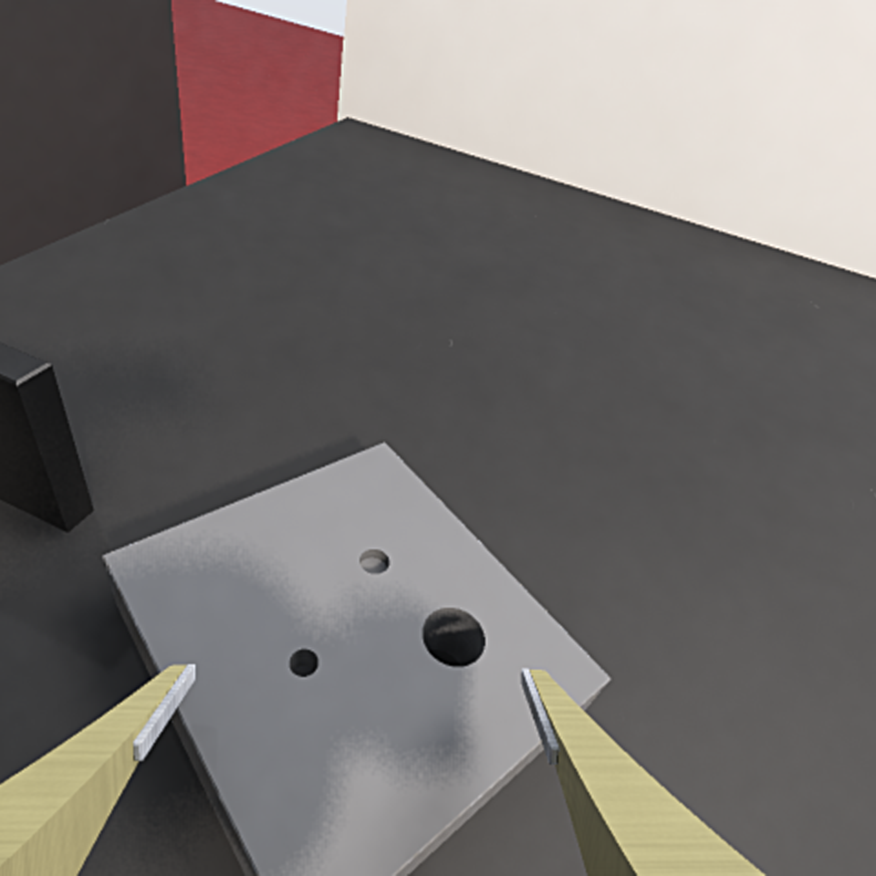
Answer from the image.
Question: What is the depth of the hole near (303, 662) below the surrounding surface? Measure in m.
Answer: around 0.010 m

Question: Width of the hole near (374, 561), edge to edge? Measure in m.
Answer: around 0.010 m

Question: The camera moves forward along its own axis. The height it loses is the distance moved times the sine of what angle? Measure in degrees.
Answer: around 41 deg

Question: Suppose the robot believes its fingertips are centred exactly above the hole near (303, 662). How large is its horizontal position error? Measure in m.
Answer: around 0.018 m

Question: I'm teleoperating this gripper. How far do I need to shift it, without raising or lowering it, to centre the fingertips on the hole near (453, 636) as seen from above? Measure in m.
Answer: around 0.037 m

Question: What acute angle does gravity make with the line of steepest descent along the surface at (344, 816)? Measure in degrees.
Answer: around 90 deg

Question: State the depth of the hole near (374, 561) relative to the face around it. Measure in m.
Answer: around 0.005 m

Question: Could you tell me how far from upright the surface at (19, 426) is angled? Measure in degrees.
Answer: around 0 deg

